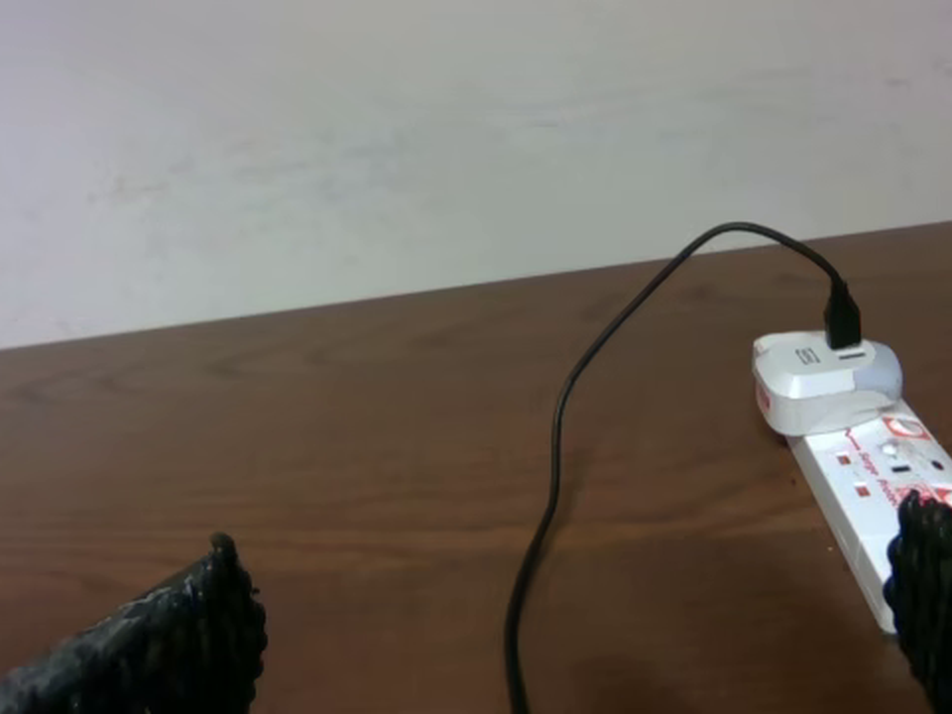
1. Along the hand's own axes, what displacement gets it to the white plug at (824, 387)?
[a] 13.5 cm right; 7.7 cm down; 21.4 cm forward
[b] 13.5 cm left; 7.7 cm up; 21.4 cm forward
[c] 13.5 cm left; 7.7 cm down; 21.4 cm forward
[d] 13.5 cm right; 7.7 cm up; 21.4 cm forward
[a]
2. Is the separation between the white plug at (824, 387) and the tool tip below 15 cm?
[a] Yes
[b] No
[b]
